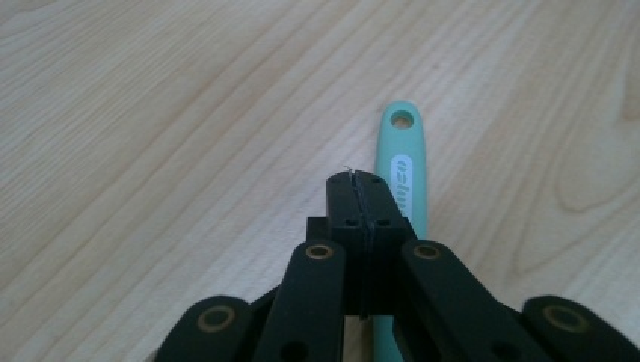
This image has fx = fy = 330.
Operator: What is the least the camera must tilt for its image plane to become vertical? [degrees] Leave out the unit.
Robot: 73
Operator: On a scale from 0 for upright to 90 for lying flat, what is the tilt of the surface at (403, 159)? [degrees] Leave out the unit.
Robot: 88
